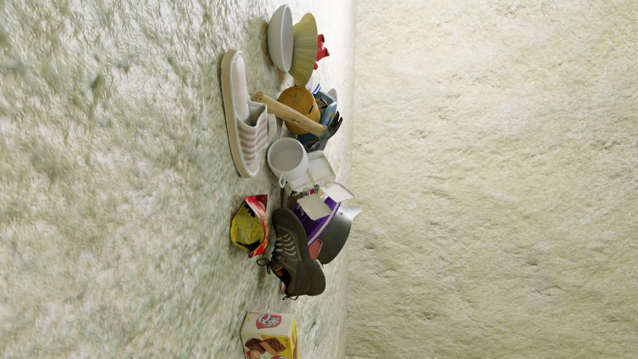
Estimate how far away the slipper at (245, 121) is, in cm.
85.9
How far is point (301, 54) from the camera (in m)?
1.132
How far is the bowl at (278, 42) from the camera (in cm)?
104.9
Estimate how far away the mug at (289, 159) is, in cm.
109.6
